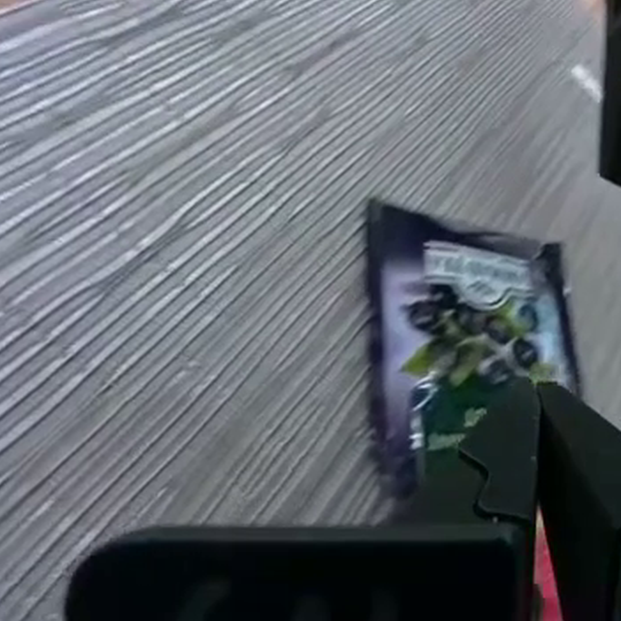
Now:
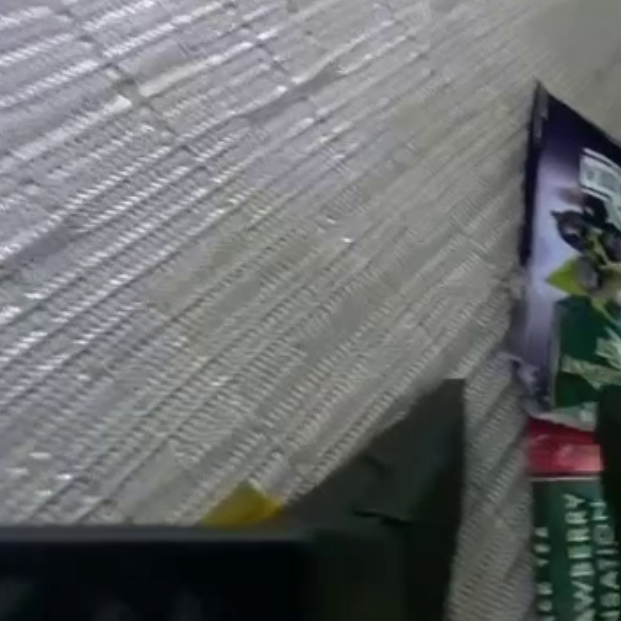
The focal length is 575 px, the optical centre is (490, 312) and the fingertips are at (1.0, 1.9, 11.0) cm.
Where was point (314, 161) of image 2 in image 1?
[168, 313]
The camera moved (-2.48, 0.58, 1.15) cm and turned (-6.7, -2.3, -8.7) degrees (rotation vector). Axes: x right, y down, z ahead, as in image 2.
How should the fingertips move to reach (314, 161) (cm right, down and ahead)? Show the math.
In image 1: (168, 313)
Lens distortion: small
Without the rotation = (168, 313) rotated by (6.7, 2.3, 8.7) degrees = (203, 200)
Shift in x = 203 - 314 = -111 px
Pixels from centre = 203 - 490 = -287 px
Depth = (focal length * move right - pixels from centre * move ahead) / shift = (575 * (-2.48) - (-287) * 1.15) / (-111) = (-1426 - (-330.05)) / (-111) = -1095.95 / (-111) = 9.9 cm
Right of the camera = (x - centre x) * depth / focal length = (314 - 490) * 9.9 / 575 = -3.0 cm
Down from the camera = (y - centre y) * depth / focal length = (161 - 312) * 9.9 / 575 = -2.6 cm
Offset = (right, down, depth) - fingertips = (-3.0, -2.6, 9.9) - (1.0, 1.9, 11.0) = (-4.0, -4.5, -1.1) cm
Between the fingers? no
